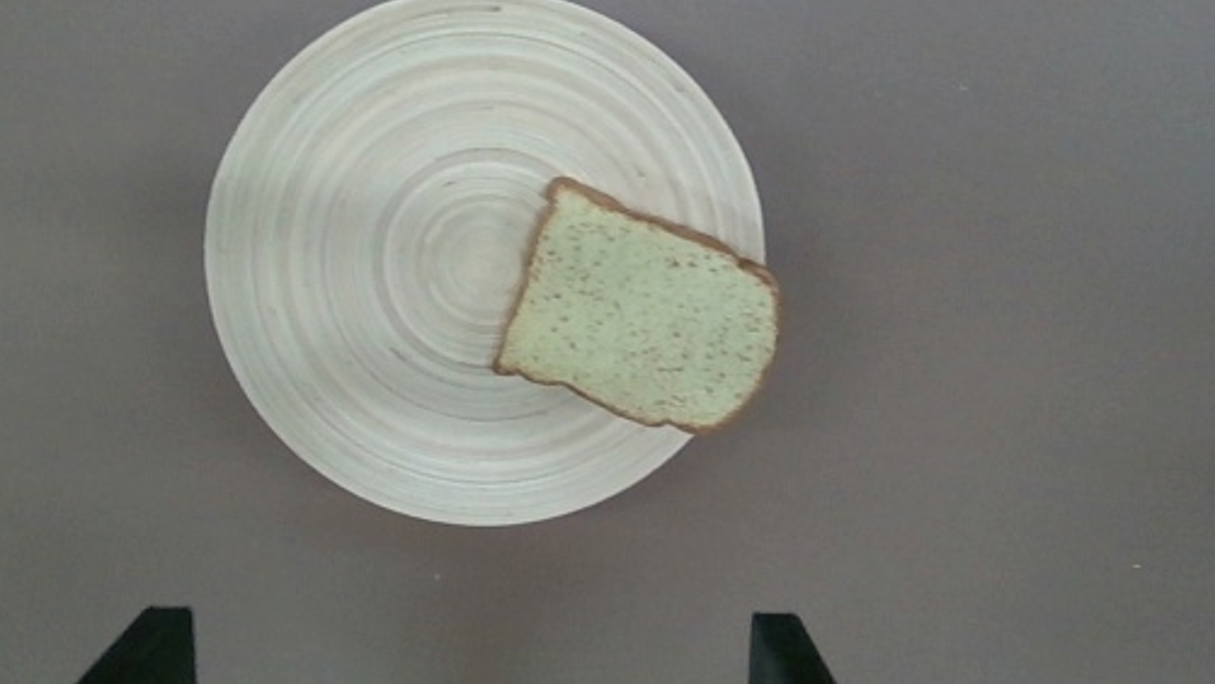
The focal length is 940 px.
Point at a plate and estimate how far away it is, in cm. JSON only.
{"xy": [408, 268], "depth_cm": 53.3}
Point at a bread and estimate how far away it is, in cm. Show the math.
Position in the image: (639, 314)
Endpoints: (521, 270), (769, 363)
Apparent size = √((769 - 521)² + (363 - 270)²) = 265 px
Real size ≈ 14.2 cm
Depth = focal length · real size / apparent size = 940 · 14.2 / 265 = 50.4 cm
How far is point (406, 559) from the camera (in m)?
0.597
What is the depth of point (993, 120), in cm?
53.1
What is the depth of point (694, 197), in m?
0.509
